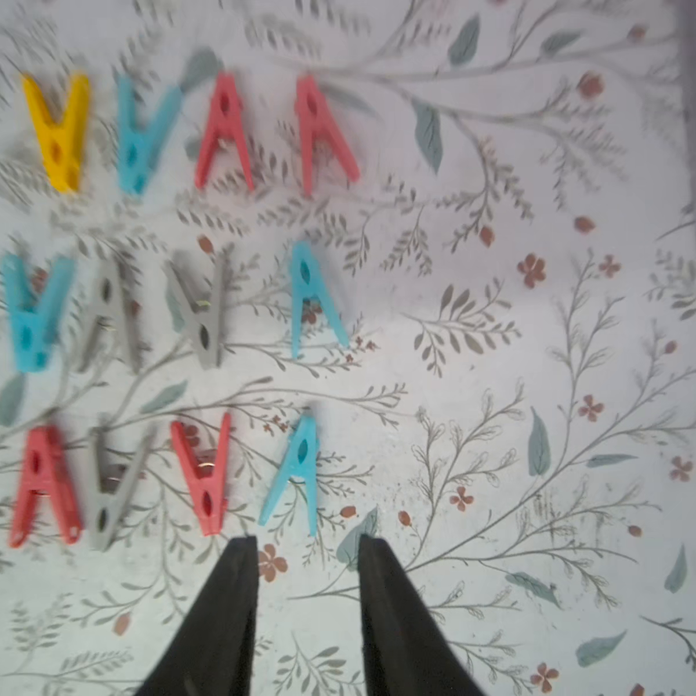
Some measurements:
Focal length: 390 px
Measured from the fingertips in the gripper frame, the grey clothespin near 200,312 lies 54 mm to the left, 12 mm up and 118 mm forward.
The off-center distance of the teal A-shaped plastic clothespin near 301,460 from the gripper centerline is 4 mm to the left.
Along the tool axis, the teal A-shaped plastic clothespin near 301,460 sits beyond the tool tip by 95 mm.
